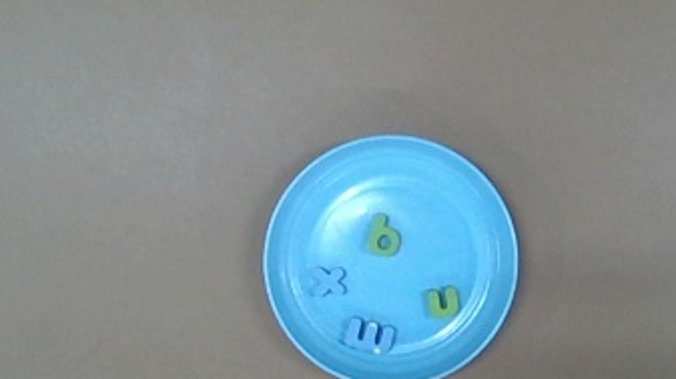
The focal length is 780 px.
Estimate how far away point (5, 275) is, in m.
0.628
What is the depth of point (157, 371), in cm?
63.5
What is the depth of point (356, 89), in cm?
62.8
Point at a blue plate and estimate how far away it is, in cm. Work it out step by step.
Pixel: (458, 193)
Edges: (263, 261), (518, 261)
Apparent size = 518 - 263 = 255 px
Physical size ≈ 20.0 cm
Depth = focal length · physical size / apparent size = 780 · 20.0 / 255 = 61.2 cm
